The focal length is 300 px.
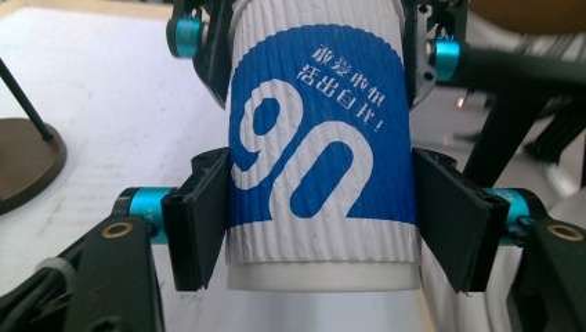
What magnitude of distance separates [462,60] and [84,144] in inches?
11.79

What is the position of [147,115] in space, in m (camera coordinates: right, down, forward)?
(-0.151, -0.052, 0.308)

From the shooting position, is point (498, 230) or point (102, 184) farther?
point (102, 184)

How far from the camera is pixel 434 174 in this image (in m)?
0.09

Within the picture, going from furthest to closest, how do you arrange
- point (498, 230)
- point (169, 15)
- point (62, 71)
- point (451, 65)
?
1. point (169, 15)
2. point (62, 71)
3. point (451, 65)
4. point (498, 230)

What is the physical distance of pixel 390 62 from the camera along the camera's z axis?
93 millimetres

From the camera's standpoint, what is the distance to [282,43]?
9.0 cm

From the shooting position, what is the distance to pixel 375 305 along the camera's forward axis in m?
0.20

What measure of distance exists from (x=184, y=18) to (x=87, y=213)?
0.17 meters

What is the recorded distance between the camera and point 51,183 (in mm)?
238

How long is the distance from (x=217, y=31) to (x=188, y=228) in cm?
9.8

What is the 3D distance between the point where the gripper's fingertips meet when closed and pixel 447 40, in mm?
79

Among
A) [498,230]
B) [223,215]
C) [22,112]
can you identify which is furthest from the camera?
[22,112]

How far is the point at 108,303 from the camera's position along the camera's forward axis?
49 mm

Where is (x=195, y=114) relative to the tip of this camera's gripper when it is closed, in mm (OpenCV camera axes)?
(-113, -62, 204)

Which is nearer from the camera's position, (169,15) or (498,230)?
(498,230)

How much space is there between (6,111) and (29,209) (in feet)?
0.46

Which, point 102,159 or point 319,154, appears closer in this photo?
point 319,154

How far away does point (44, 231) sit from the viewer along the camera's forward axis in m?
0.21

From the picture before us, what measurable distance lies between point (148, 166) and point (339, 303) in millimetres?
191

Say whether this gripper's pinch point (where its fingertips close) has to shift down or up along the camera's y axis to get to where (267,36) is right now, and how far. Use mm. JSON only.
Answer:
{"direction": "up", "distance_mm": 48}

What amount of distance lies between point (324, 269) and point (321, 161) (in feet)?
0.09

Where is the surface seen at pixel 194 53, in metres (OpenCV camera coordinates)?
(-0.046, -0.052, 0.138)

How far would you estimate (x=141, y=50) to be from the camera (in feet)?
1.31

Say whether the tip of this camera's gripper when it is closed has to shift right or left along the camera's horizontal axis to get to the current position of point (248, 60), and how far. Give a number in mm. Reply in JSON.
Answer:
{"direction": "left", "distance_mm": 24}

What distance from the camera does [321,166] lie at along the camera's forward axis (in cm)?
7.7

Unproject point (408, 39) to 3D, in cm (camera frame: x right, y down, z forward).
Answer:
(4.9, -5.4, 12.7)
